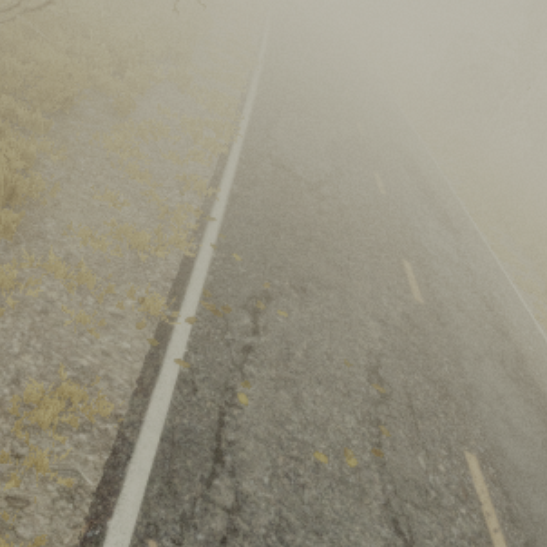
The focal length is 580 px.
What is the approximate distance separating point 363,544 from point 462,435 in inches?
111

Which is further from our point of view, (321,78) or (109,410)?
(321,78)

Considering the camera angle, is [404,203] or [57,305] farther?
[404,203]

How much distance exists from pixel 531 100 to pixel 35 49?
30018 millimetres

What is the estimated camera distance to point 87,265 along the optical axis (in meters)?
6.27

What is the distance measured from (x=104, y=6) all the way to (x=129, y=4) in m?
1.08

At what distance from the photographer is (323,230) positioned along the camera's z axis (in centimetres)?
1033

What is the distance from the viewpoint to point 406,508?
5.40 metres

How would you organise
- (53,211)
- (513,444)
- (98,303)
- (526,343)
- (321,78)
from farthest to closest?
(321,78) → (526,343) → (513,444) → (53,211) → (98,303)

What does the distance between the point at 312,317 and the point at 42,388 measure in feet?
13.1

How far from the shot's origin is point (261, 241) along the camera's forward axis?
28.6ft

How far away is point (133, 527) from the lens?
12.3 feet

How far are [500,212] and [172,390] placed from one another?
17741 mm

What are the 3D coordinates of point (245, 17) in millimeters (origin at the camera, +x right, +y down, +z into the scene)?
(-1491, -11151, 27716)

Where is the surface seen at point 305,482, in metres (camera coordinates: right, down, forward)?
(0.27, 1.86, 4.98)

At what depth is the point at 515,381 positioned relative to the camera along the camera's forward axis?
945cm

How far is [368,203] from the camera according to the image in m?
13.1

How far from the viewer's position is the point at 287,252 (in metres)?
8.84

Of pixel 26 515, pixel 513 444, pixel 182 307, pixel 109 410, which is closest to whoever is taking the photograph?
pixel 26 515

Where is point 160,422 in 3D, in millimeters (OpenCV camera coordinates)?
(-969, 1280, 4709)

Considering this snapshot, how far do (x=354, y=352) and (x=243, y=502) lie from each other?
129 inches

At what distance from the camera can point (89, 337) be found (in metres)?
5.33
